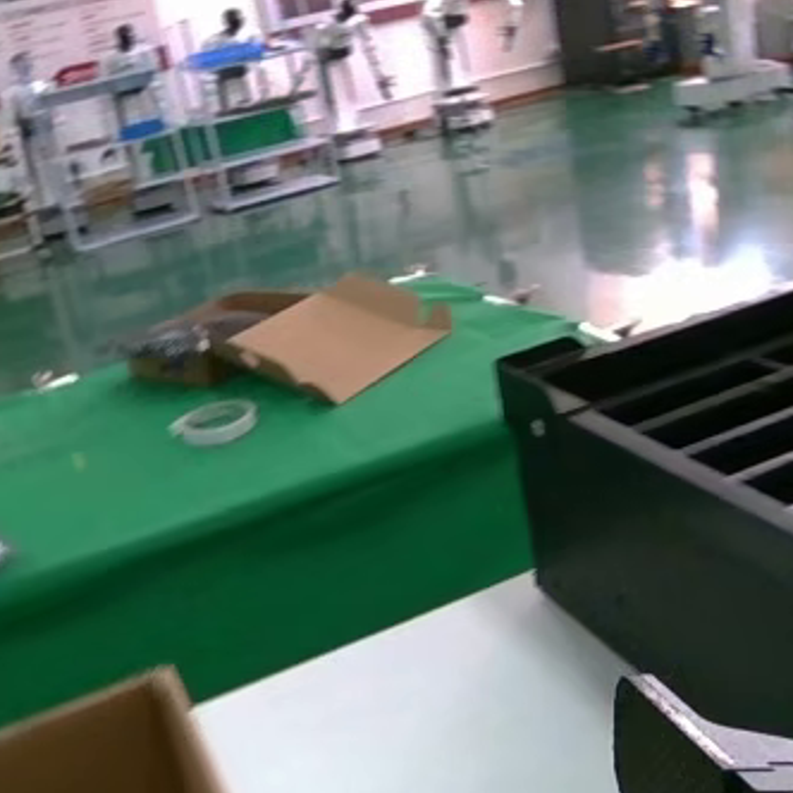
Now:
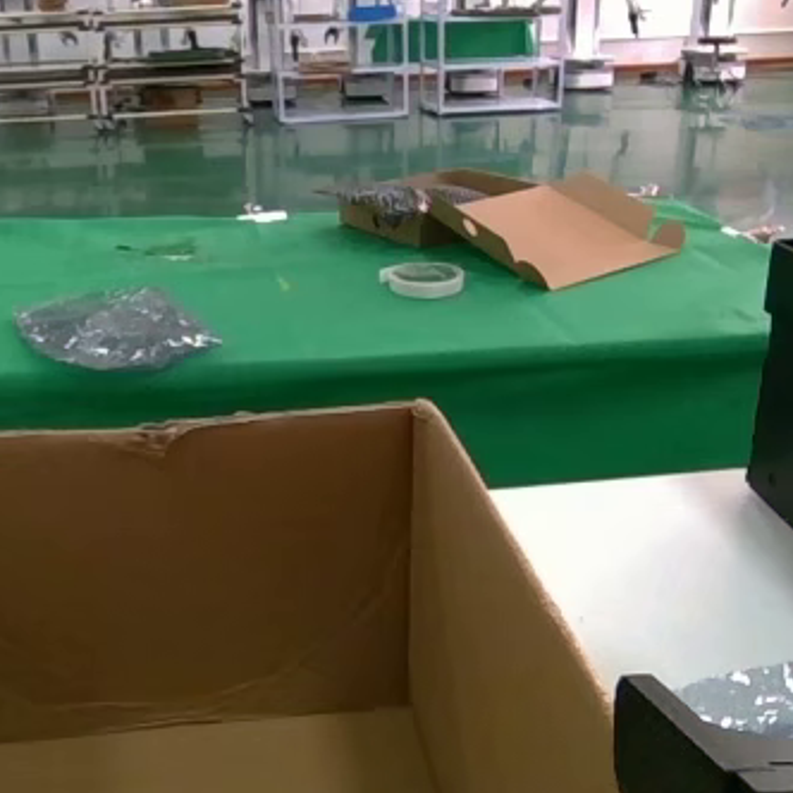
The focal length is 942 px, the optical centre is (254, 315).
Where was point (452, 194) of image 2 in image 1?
[230, 324]
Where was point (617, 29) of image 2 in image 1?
[371, 98]
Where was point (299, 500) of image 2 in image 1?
out of view
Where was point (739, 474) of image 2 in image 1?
[529, 579]
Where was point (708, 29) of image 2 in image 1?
[450, 83]
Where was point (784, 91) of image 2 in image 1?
[529, 124]
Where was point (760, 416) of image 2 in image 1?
[530, 524]
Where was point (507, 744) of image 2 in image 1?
out of view
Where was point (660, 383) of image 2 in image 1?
[457, 475]
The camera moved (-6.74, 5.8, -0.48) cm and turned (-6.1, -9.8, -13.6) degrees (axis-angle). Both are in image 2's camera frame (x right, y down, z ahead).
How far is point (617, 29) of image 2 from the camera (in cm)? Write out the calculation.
Match in image 1: (371, 98)
Lens distortion: small
With the camera's turn undone = (371, 98) rotated by (6.1, 9.8, 13.6) degrees = (609, 35)
Parallax in x = 609 - 617 = -8 px, too small to triangulate
Depth ≈ 700.9 cm
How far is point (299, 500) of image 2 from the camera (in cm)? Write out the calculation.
Match in image 1: out of view, so can't triangulate
Depth ≈ 39.1 cm
